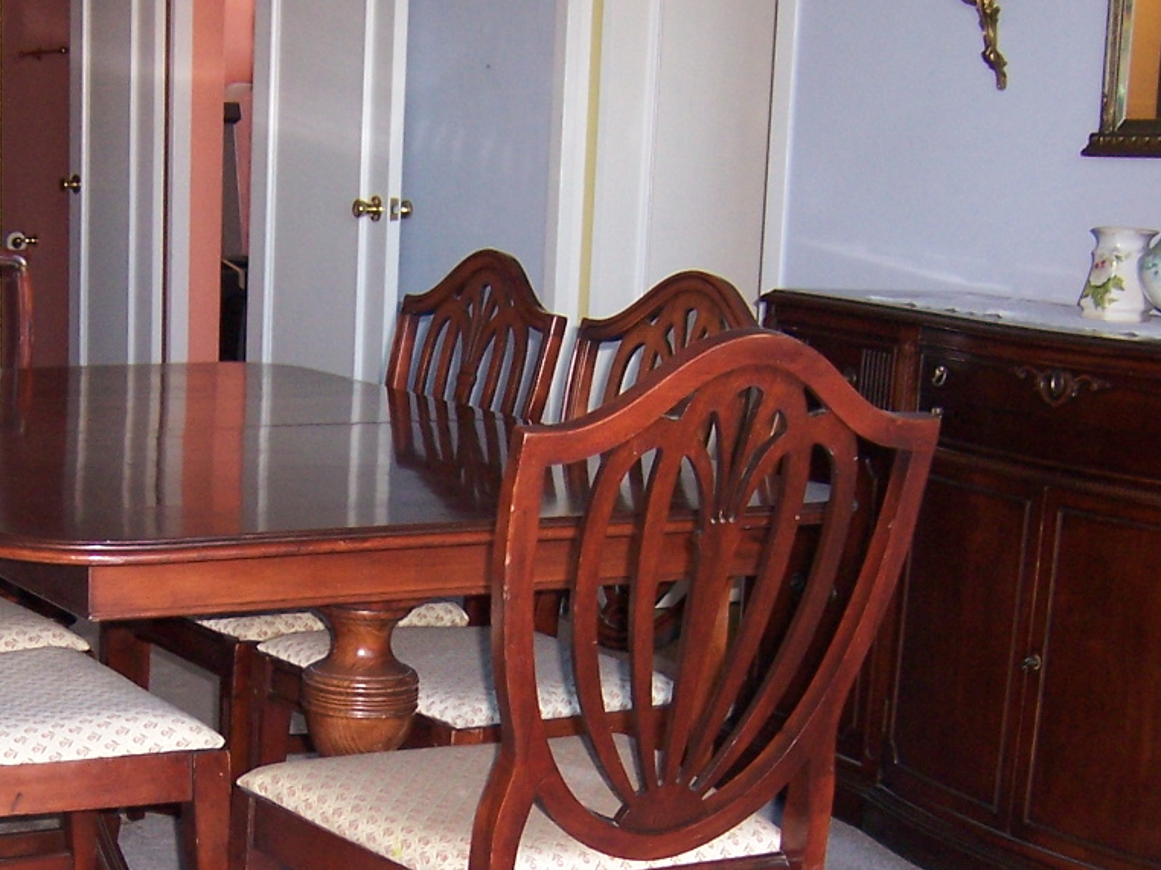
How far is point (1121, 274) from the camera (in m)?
3.423
